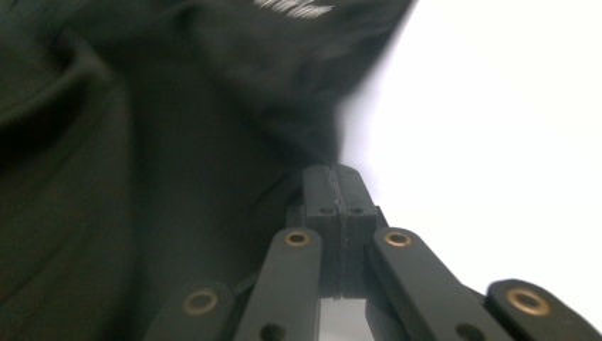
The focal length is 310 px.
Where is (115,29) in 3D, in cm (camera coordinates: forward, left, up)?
(18.3, 11.0, 8.5)

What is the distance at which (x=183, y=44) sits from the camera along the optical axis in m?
0.178

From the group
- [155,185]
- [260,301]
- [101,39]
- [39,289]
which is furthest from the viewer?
[101,39]

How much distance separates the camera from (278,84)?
0.166m

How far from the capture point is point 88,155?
5.90 inches

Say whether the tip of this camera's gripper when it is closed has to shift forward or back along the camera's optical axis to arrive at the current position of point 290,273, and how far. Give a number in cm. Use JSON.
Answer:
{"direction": "back", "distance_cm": 5.2}

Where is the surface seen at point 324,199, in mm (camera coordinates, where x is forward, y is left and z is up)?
(85, -7, -8)

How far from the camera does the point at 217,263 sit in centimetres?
12.6

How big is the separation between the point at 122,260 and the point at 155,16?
5.71 inches

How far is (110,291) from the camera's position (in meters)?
0.108

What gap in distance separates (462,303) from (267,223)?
0.092 m

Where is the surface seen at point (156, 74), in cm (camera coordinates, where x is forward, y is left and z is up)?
(17.4, 8.1, 5.5)

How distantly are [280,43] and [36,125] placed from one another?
13.3cm

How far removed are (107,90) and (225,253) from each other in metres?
0.116

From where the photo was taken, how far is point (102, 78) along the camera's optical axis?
0.170 meters

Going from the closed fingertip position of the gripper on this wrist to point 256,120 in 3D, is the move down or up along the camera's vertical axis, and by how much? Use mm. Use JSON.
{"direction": "up", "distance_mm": 35}

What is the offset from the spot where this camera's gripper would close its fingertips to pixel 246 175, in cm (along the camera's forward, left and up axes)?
(3.5, 3.4, 0.6)

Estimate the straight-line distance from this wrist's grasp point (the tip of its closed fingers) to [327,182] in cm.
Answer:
1.8

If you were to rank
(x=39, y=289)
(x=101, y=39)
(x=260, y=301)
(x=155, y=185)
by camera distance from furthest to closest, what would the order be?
(x=101, y=39)
(x=155, y=185)
(x=39, y=289)
(x=260, y=301)

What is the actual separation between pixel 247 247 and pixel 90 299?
57 millimetres

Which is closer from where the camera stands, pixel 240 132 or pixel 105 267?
pixel 105 267

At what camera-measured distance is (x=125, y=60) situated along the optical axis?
17.7 cm

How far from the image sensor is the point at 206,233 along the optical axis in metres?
0.134

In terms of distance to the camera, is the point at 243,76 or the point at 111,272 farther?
the point at 243,76

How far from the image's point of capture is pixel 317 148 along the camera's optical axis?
14.8 cm

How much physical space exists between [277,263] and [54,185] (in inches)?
5.24

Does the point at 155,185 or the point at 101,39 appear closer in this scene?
the point at 155,185
